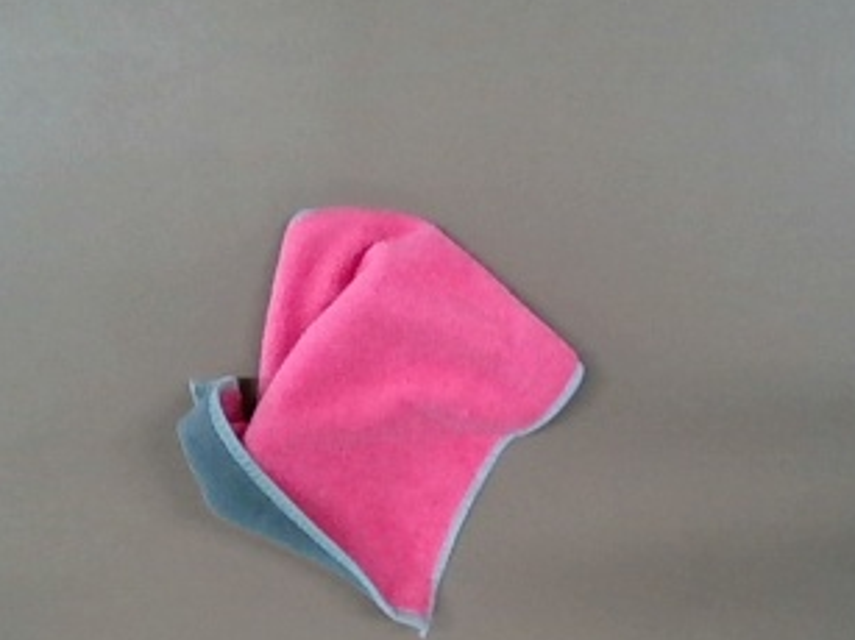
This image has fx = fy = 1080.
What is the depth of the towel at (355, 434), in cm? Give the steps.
True span ≈ 16.7 cm
Edge pixels: (288, 547), (465, 251)
Span in pixels = sqrt((465 - 288)^2 + (547 - 251)^2) = 345 px
Distance from the camera = focal length * true span / span in pixels = 1080 * 16.7 / 345 = 52.3 cm
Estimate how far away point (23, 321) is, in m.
0.54
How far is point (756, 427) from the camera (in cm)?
54.7
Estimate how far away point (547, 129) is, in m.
0.52
